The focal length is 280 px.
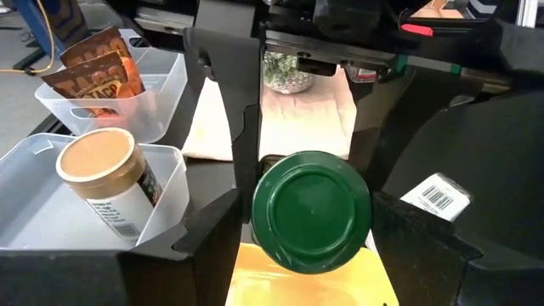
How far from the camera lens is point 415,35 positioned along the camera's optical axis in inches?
4.52

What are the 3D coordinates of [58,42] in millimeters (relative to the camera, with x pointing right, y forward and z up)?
(-1763, 2219, 923)

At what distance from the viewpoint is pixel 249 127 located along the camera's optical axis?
113 millimetres

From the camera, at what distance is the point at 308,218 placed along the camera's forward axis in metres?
0.098

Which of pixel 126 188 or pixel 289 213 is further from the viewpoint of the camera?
pixel 126 188

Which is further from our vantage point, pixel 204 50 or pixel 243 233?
pixel 243 233

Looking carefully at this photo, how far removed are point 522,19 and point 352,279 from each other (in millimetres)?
594

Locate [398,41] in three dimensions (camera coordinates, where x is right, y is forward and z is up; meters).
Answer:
(0.051, 0.113, 0.047)

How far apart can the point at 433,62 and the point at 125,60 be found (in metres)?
0.366

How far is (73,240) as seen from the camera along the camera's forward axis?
0.288 metres

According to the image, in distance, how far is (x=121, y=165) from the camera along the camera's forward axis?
0.688 ft

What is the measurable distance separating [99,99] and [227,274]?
319 millimetres

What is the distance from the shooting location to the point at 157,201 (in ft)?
0.857

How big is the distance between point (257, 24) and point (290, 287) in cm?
22.3

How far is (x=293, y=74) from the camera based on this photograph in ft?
1.284

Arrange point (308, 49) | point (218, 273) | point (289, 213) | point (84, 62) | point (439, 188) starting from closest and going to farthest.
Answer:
1. point (218, 273)
2. point (289, 213)
3. point (308, 49)
4. point (439, 188)
5. point (84, 62)

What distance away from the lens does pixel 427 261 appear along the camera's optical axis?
70mm
